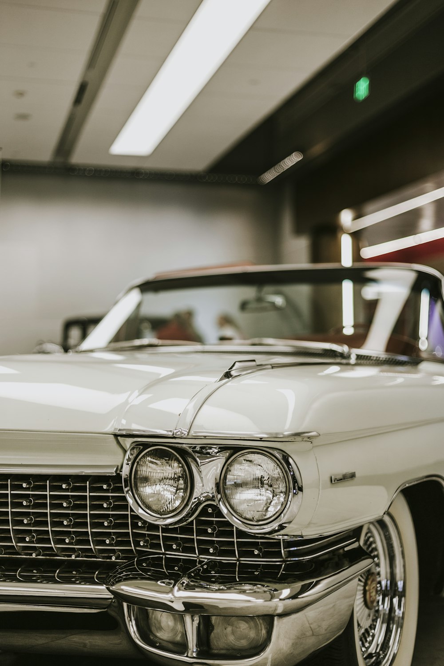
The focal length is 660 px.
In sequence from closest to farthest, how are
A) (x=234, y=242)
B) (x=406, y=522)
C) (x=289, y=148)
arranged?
1. (x=406, y=522)
2. (x=289, y=148)
3. (x=234, y=242)

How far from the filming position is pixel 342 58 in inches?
311

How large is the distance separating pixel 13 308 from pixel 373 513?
1102 cm

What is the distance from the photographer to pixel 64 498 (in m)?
1.57

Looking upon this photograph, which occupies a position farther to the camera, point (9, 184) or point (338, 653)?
point (9, 184)

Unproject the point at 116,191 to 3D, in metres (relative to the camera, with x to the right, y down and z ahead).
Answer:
(-1.97, -2.65, 12.41)

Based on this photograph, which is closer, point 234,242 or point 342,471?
point 342,471

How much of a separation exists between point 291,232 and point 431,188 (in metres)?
4.17

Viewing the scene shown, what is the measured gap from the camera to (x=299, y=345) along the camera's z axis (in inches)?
96.5

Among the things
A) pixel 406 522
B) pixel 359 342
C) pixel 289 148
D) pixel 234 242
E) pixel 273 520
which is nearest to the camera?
pixel 273 520

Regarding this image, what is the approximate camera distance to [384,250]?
1288 cm

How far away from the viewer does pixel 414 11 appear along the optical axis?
6461mm

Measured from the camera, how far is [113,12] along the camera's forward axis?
6.49 m

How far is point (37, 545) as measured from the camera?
5.17ft

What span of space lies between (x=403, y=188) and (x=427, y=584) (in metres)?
7.77

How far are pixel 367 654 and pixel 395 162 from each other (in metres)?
8.39

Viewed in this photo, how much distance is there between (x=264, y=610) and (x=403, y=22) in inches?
268

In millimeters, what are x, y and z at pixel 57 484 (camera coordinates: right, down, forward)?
(-390, 357, 1565)

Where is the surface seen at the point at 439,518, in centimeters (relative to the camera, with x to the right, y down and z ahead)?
(67, 57, 204)

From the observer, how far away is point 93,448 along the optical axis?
1.52 m

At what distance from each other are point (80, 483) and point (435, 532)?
1.14 meters

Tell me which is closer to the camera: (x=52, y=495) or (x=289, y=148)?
(x=52, y=495)

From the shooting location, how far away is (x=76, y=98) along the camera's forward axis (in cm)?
894
